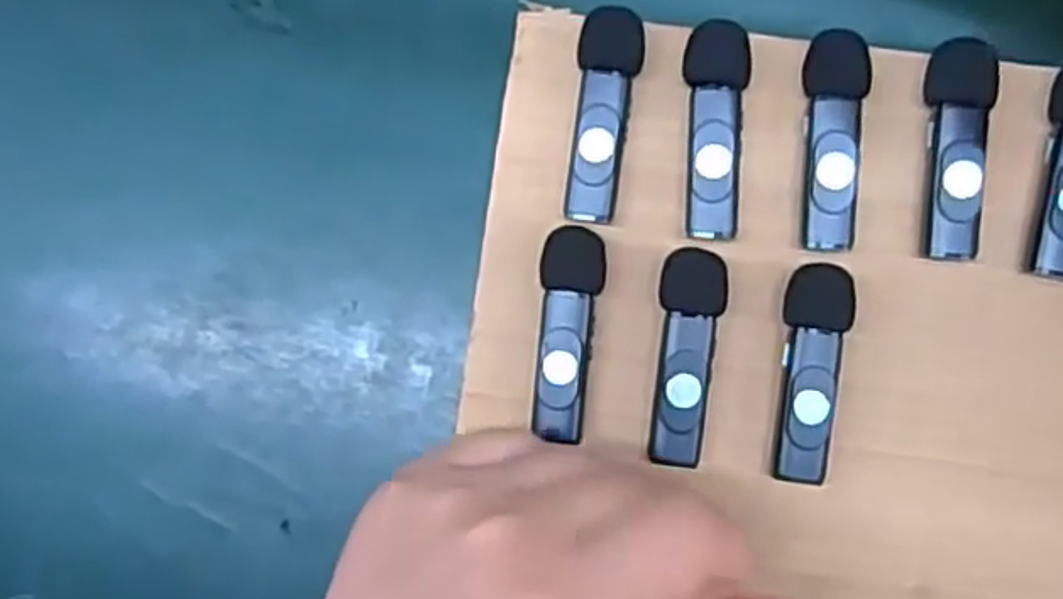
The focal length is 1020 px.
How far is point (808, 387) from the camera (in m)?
0.296
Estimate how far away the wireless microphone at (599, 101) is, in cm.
31.3
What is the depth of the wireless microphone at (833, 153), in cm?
30.7
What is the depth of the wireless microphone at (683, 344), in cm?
30.6
